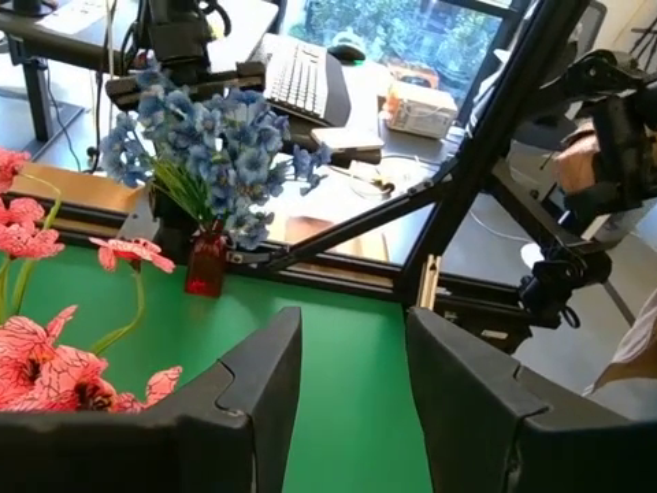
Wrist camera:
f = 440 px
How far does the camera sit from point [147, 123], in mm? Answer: About 433 millimetres.
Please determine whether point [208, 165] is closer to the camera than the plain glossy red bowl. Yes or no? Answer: No plain glossy red bowl in view, so I can't say.
